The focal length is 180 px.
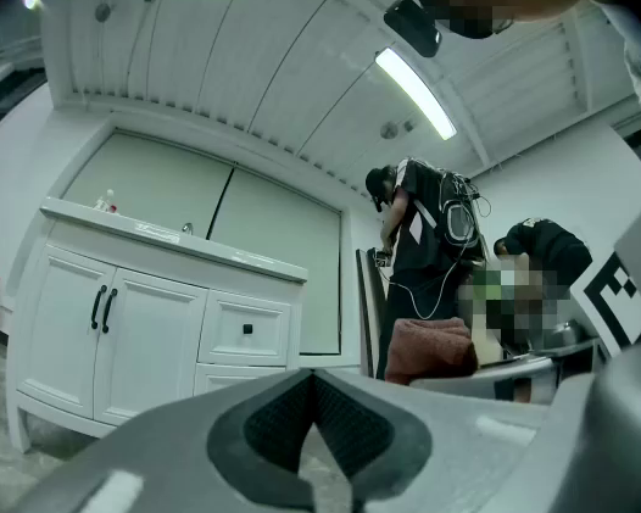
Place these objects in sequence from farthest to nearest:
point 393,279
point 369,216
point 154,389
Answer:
1. point 369,216
2. point 393,279
3. point 154,389

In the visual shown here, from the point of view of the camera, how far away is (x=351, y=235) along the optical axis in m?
2.728

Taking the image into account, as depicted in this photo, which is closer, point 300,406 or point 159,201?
point 300,406

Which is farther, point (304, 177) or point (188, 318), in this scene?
point (304, 177)

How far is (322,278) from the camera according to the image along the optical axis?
93.79 inches

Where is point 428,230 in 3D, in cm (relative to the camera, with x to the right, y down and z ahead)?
(41.9, -10.5, 66.8)

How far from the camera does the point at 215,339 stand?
45.9 cm

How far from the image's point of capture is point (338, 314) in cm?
232.4

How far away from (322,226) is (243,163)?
142.1 centimetres

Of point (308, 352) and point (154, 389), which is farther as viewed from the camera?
point (308, 352)

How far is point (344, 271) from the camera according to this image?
2586mm

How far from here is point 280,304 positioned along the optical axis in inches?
24.78

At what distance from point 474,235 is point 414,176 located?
354mm

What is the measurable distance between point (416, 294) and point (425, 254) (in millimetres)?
154

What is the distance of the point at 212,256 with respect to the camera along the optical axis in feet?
1.726

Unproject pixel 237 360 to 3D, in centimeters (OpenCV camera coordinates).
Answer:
(-25.3, 31.4, 47.2)

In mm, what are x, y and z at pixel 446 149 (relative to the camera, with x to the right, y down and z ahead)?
(1738, -1508, 2134)

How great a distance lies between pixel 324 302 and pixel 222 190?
1870mm

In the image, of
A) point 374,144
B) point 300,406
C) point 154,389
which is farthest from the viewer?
point 374,144

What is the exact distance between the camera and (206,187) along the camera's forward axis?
1.873 m

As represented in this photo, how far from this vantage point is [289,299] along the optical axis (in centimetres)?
66.4

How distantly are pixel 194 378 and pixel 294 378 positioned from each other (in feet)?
1.716

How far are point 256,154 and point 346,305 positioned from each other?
2.312m
